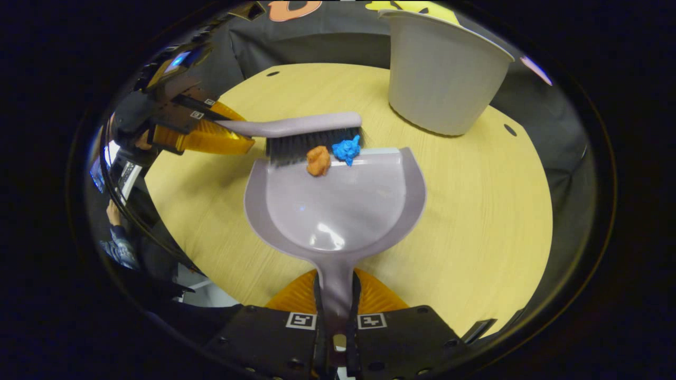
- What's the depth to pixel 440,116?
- 7.9 in.
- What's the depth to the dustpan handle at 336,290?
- 4.5 in.
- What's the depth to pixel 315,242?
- 6.9 in.
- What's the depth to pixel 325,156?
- 7.5 in.
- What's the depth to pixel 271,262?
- 7.1 in.
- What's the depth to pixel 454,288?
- 5.9 in.
